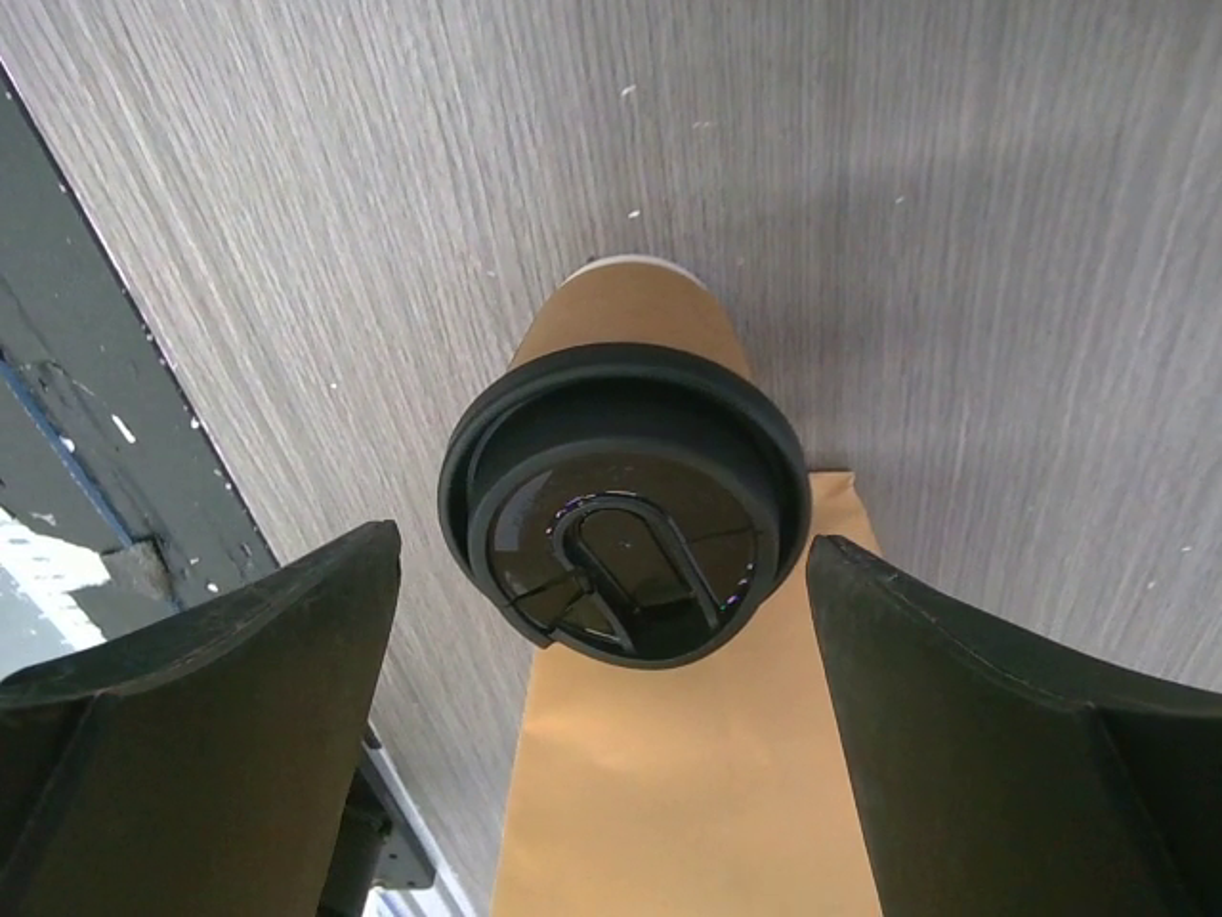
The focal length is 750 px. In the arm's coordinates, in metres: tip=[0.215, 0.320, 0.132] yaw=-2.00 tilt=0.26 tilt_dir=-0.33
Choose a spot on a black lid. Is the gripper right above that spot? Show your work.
Black lid: pixel (625, 495)
Spot straight below the gripper: (602, 501)
Error right in the picture ≈ 0.005 m
Error up in the picture ≈ 0.001 m
Picture right, in the arm's axes = (cos(yaw), sin(yaw)) = (cos(-2.00), sin(-2.00)) = (-0.416, -0.909)
Picture up, in the arm's axes = (-sin(yaw), cos(yaw)) = (0.909, -0.416)
Move = error right × picture right + error up × picture up = 0.005 × (-0.416, -0.909) + 0.001 × (0.909, -0.416) = (-0.001, -0.005) m
New position = tip + move = (0.215, 0.320) + (-0.001, -0.005) = (0.214, 0.315) m
Length of the move = √((-0.001)² + (-0.005)²) = 0.005 m
Lined up (within 0.02 m)? 0.005 < 0.02, so yes
